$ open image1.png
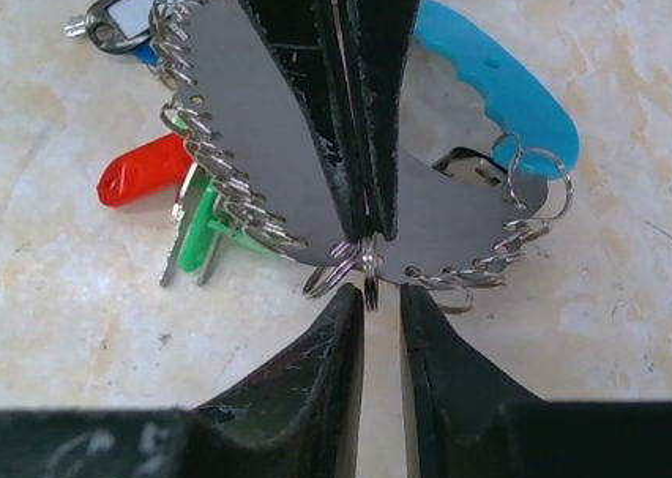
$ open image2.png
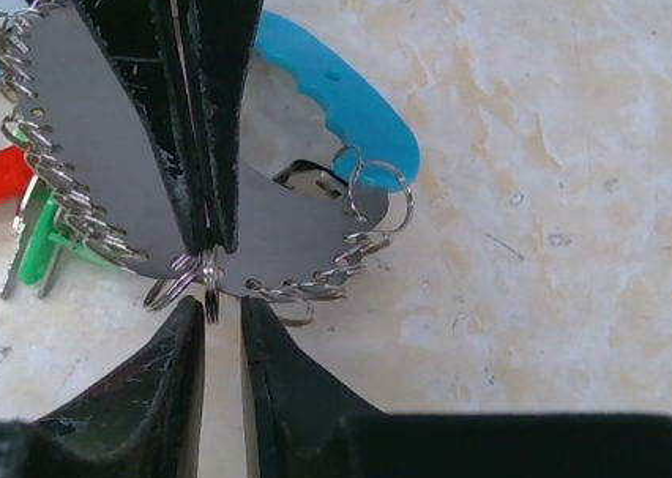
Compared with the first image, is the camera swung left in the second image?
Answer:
no
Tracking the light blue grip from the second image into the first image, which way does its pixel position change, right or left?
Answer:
right
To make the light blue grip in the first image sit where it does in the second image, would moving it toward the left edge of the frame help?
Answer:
yes
